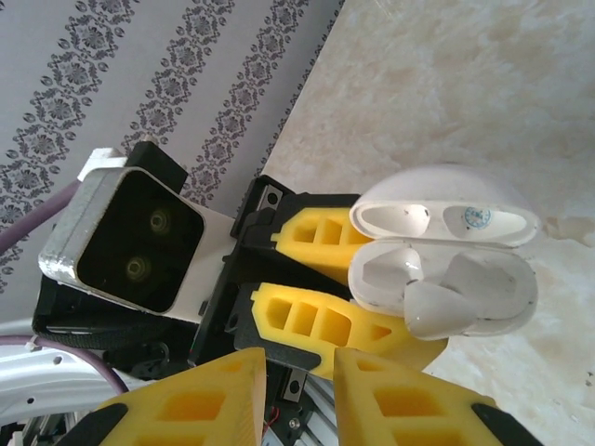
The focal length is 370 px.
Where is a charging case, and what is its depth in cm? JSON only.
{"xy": [441, 267], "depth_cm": 9.5}
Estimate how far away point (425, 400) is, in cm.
6.9
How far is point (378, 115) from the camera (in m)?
0.563
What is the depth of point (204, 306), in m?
0.156
